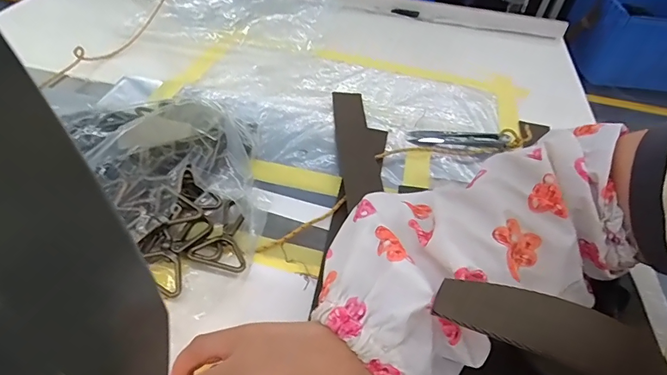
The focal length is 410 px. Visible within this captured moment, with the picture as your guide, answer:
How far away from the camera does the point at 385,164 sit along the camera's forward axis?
398 millimetres

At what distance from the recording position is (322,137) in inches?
16.50

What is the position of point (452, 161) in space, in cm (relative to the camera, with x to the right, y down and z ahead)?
(12.0, -2.6, 41.4)

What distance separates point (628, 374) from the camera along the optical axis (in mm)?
189

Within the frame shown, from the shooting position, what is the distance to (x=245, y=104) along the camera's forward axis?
1.477 ft

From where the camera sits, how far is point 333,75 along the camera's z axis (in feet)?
1.688

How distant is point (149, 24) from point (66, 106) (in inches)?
8.11

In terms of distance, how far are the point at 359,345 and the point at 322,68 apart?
396 mm

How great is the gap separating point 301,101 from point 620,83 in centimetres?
235.4

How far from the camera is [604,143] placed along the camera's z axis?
264 millimetres

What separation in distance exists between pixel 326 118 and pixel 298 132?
0.036 meters

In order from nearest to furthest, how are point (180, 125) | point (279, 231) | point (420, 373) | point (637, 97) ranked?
point (420, 373), point (180, 125), point (279, 231), point (637, 97)

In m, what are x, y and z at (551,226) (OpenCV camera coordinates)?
(0.134, 0.024, 0.252)

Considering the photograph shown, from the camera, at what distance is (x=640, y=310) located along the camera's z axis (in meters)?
0.298

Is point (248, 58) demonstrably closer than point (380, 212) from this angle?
No

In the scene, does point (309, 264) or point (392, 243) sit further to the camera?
point (309, 264)

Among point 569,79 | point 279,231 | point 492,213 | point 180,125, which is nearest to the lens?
point 492,213

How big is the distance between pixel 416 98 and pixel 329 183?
186mm

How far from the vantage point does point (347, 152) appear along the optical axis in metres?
0.399

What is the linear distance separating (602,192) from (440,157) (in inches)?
6.95

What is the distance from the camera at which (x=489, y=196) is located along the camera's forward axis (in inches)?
10.37

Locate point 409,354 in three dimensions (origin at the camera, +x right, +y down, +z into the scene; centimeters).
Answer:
(3.8, 8.3, 20.4)

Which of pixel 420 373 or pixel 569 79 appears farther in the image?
pixel 569 79
